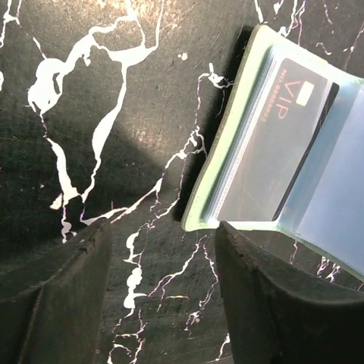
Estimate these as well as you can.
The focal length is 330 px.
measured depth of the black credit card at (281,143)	17.8 cm.
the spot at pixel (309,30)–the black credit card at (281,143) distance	5.8 cm.
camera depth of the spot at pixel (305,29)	16.5 cm.
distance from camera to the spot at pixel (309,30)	16.7 cm.
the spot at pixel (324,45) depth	17.5 cm.
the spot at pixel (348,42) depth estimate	18.3 cm.
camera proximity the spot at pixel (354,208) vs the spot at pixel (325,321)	The spot at pixel (325,321).
